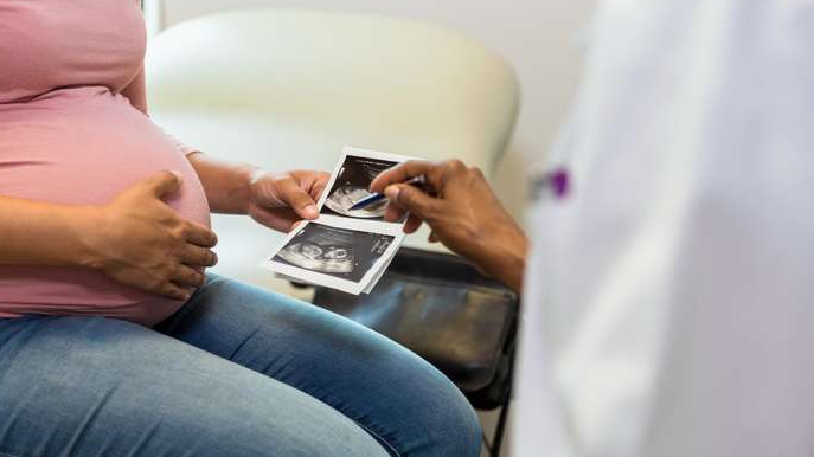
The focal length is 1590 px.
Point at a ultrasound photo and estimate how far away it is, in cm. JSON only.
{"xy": [334, 251], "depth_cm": 137.0}
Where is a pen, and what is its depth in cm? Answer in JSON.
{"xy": [380, 195], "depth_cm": 141.5}
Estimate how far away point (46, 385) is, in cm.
119.6
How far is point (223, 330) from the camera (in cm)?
136.1
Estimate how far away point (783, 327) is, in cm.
84.6
